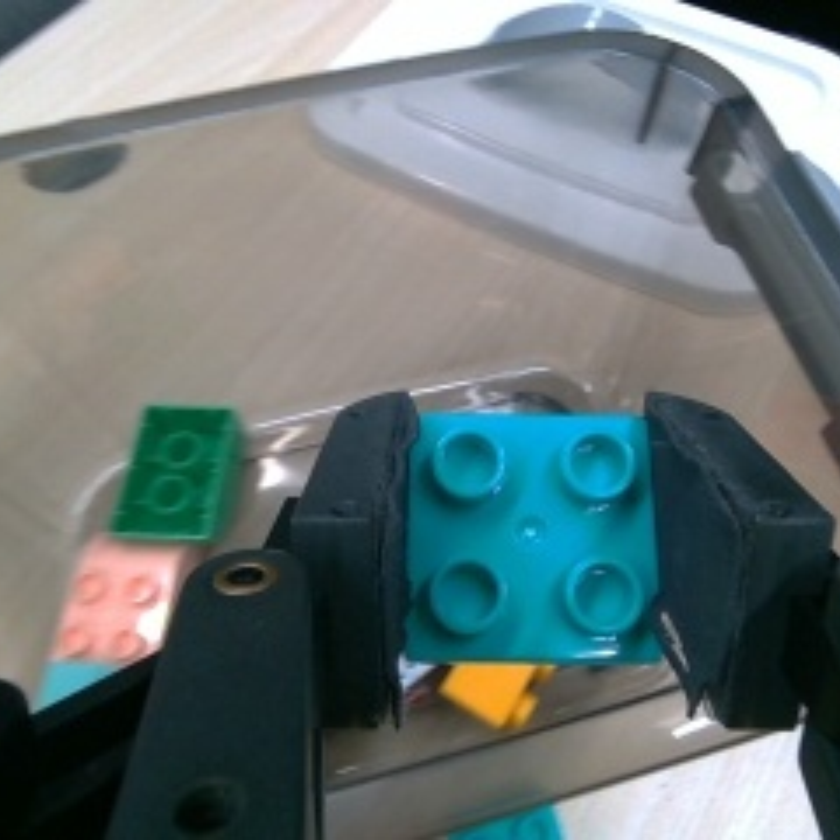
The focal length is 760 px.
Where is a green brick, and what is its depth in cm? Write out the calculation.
Position in the image: (176, 505)
Opposite edges: (131, 467), (235, 482)
Span in pixels = √((235 − 131)² + (482 − 467)²) = 105 px
Real span ≈ 3.4 cm
Depth = focal length × real span ÷ span in pixels = 760 × 3.4 ÷ 105 = 24.6 cm
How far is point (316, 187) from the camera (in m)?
0.212
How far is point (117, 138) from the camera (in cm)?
18.2
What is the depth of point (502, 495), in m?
0.105
